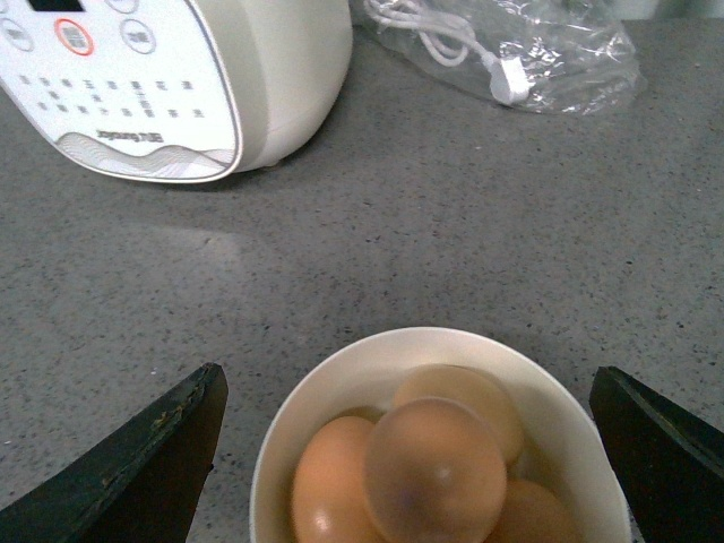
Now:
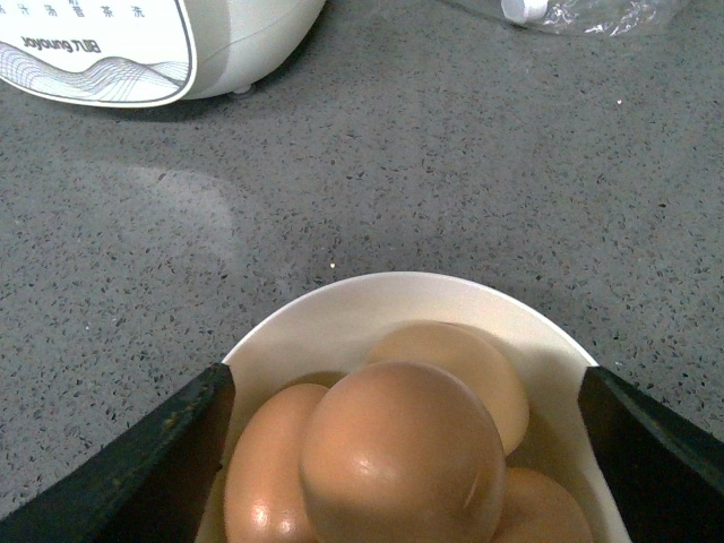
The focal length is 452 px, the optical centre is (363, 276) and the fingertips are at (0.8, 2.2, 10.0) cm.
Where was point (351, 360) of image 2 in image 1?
[382, 397]
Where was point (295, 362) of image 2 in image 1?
[339, 400]
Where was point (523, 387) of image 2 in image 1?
[518, 416]
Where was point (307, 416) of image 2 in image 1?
[354, 442]
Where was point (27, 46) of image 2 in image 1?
[100, 137]
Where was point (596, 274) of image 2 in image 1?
[576, 321]
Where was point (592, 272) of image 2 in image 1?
[572, 319]
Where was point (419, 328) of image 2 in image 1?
[437, 371]
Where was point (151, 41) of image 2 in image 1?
[206, 134]
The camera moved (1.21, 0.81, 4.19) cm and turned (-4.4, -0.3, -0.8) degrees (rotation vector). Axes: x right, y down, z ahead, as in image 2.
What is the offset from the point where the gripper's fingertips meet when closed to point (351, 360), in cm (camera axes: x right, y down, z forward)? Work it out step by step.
In image 1: (382, 397)
Lens distortion: small
Corrected for the turn = (382, 397) rotated by (4.4, 0.3, 0.8) degrees = (383, 361)
Disparity in x = 383 - 351 = 32 px
Pixels from centre = 383 - 363 = 20 px
Depth = (focal length × move right - pixels from centre × move ahead) / disparity = (452 × 1.21 - 20 × 4.19) / 32 = (546.92 - 83.8) / 32 = 463.12 / 32 = 14.5 cm
Right of the camera = (x - centre x) × depth / focal length = (351 - 363) × 14.5 / 452 = -0.4 cm
Down from the camera = (y - centre y) × depth / focal length = (360 - 276) × 14.5 / 452 = 2.7 cm
From the fingertips = (right, down, depth) - fingertips = (-0.4, 2.7, 14.5) - (0.8, 2.2, 10.0) = (-1.2, 0.5, 4.5) cm
Between the fingers? no
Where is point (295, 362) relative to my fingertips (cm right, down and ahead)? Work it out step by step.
In image 1: (339, 400)
Lens distortion: small
Corrected for the turn = (339, 400) rotated by (4.4, 0.3, 0.8) degrees = (340, 363)
Disparity in x = 340 - 295 = 45 px
Pixels from centre = 340 - 363 = -23 px
Depth = (focal length × move right - pixels from centre × move ahead) / disparity = (452 × 1.21 - (-23) × 4.19) / 45 = (546.92 - (-96.37)) / 45 = 643.29 / 45 = 14.3 cm
Right of the camera = (x - centre x) × depth / focal length = (295 - 363) × 14.3 / 452 = -2.2 cm
Down from the camera = (y - centre y) × depth / focal length = (362 - 276) × 14.3 / 452 = 2.7 cm
From the fingertips = (right, down, depth) - fingertips = (-2.2, 2.7, 14.3) - (0.8, 2.2, 10.0) = (-3.0, 0.5, 4.3) cm
Between the fingers? no
